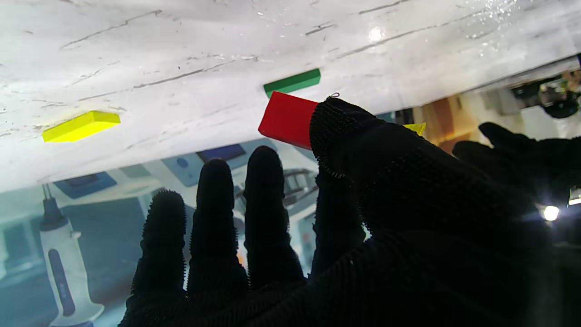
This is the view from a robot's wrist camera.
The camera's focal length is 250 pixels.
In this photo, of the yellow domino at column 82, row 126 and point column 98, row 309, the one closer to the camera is the yellow domino at column 82, row 126.
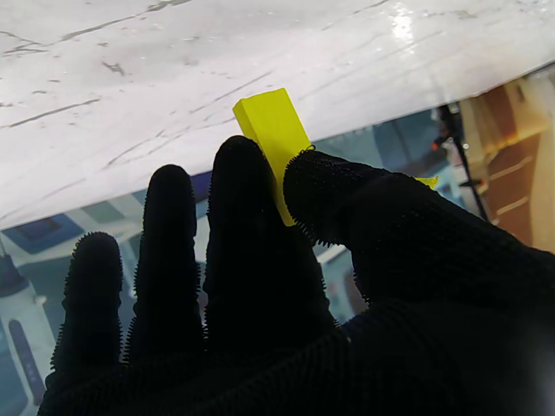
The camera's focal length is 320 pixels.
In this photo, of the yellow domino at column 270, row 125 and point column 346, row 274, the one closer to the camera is the yellow domino at column 270, row 125.
